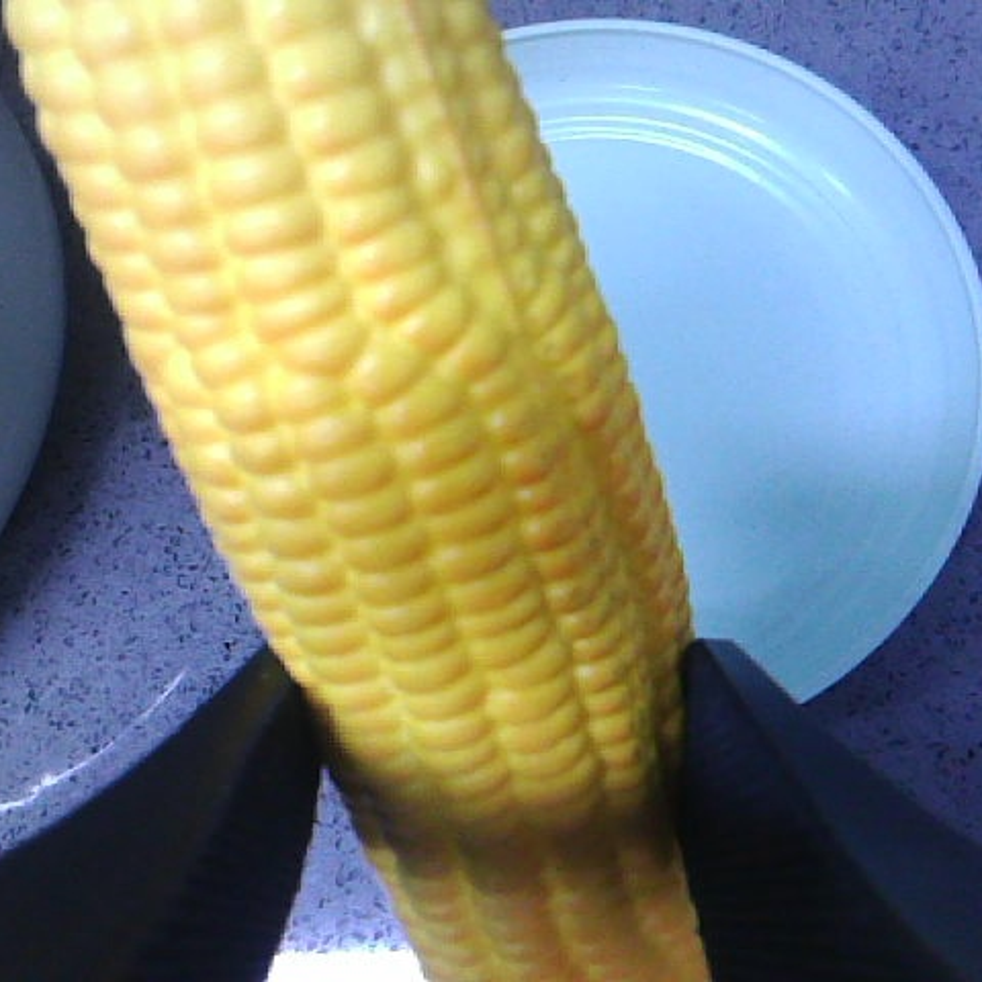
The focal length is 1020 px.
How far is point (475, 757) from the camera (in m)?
0.102
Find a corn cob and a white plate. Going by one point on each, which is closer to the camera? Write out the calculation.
Corn cob: pixel (318, 203), depth: about 8.3 cm
White plate: pixel (786, 271), depth: about 27.7 cm
Compare the depths: 8.3 < 27.7
Closer: corn cob
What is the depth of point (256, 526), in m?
0.095
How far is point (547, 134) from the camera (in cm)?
29.8
